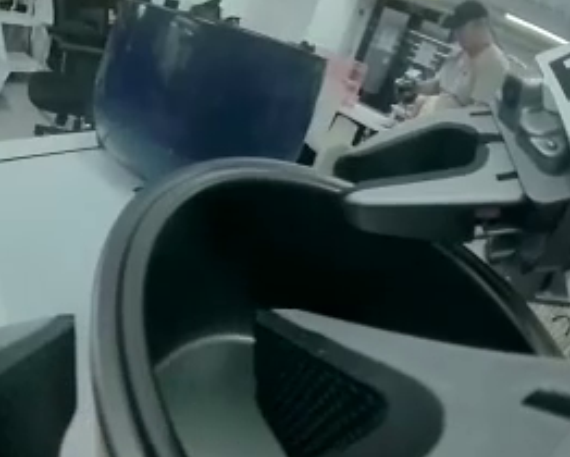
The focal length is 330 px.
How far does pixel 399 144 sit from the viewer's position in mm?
234

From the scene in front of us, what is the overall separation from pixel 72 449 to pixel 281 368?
0.555ft

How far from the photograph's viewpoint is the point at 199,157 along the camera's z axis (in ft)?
1.102

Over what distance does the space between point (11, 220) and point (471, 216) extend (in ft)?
1.184

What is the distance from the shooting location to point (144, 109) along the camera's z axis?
11.77 inches

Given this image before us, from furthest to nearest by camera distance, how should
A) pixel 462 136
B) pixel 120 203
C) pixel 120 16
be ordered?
1. pixel 120 203
2. pixel 120 16
3. pixel 462 136

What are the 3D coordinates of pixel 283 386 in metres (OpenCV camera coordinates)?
(0.001, 0.043, 0.091)

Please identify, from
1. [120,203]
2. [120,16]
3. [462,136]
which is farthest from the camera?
[120,203]

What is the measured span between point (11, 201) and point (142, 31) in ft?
0.748

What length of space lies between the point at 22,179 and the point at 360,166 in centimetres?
34.5

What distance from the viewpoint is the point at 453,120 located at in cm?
21.9

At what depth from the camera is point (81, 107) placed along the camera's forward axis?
1.312 m

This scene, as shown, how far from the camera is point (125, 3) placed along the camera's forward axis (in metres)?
0.267

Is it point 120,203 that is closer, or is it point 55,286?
point 55,286

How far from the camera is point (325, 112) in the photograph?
1.696 m

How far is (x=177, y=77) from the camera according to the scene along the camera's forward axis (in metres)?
0.283

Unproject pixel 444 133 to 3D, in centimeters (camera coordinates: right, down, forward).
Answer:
(11.1, -5.9, 22.3)

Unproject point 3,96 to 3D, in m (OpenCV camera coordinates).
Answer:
(-2.136, -0.975, 1.756)

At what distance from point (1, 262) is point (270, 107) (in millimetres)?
309

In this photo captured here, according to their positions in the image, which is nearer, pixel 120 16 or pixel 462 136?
pixel 462 136

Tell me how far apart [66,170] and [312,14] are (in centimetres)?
531.2

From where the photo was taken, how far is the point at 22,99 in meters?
1.876
